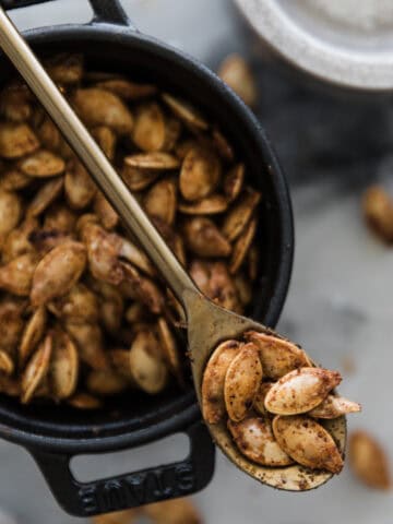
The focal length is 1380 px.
distance from camera to the cast iron pot handle located at (129, 483)?

Depth: 33.5cm.

What's the camera's distance to the golden brown seed located at (216, 381)?

The golden brown seed located at (216, 381) sits about 31.9cm away.

what is distance of the pile of pumpkin seeds located at (274, 402) to the camera

Looks like 31.6cm.

depth from camera for pixel (107, 14)

32.8cm from the camera.

How far back from the lens is pixel (287, 439)?

It's 32.0cm away.

